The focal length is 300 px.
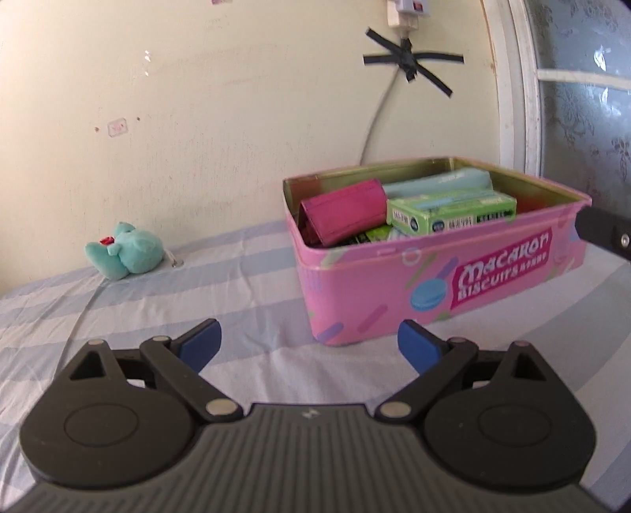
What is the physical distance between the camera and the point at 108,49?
0.28m

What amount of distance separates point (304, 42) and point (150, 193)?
32.5 cm

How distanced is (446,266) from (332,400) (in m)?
0.10

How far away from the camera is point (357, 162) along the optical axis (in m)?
0.46

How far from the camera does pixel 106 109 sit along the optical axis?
32.2cm

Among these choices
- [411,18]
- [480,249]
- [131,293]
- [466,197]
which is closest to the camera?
[480,249]

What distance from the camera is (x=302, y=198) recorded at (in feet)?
1.41

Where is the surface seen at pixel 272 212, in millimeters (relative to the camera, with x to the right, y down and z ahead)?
(-56, -66, 455)

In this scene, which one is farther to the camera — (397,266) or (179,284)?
(179,284)

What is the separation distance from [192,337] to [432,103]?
0.53 m

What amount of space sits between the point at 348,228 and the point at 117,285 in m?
0.29

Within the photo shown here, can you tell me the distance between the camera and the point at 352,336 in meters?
0.18

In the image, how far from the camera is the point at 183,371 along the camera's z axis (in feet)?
0.24

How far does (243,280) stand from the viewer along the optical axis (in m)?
0.28

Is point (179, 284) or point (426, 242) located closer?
point (426, 242)

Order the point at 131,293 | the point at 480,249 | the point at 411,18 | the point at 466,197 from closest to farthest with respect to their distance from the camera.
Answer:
the point at 480,249
the point at 466,197
the point at 131,293
the point at 411,18

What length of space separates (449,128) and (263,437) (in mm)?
570

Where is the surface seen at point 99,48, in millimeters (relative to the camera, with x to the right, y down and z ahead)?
(-316, -310, 274)

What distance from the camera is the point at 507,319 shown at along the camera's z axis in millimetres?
171

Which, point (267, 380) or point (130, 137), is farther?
point (130, 137)

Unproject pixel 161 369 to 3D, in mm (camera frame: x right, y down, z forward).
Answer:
(-41, 33, 71)

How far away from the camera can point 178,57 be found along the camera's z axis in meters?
0.32

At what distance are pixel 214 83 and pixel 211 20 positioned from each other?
0.11 meters
